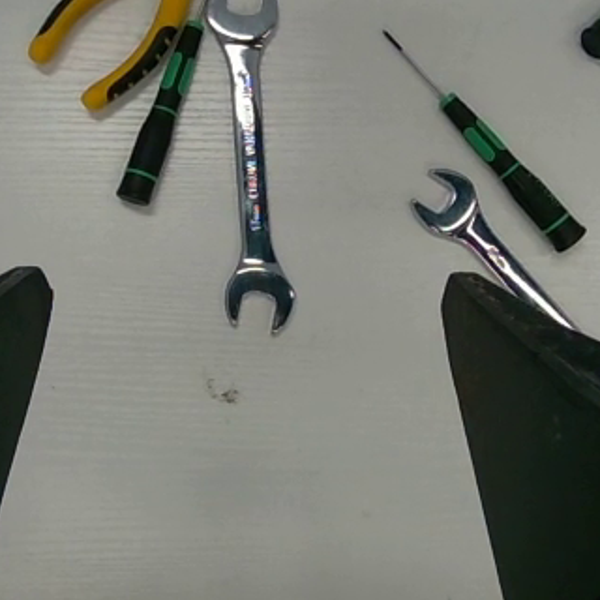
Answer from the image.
The forward distance from the fingertips along the gripper's axis to the screwdriver @ (162,107) is 183 millimeters.
Measured from the fingertips, the wrench @ (248,154) is 223 millimeters away.
The lateral move that lines the hand up with the screwdriver @ (162,107) is 49 millimeters to the left.
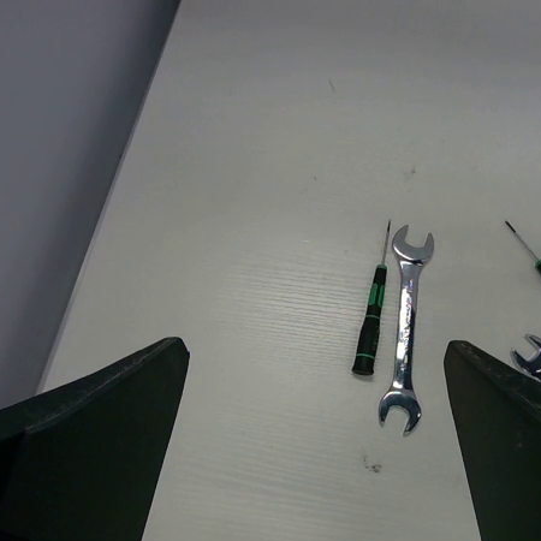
The forward distance from the fingertips along the gripper's axis to the screwdriver @ (369,317) is 153 millimeters.
The lateral move that lines the hand up with the screwdriver @ (369,317) is 36 millimeters to the right.
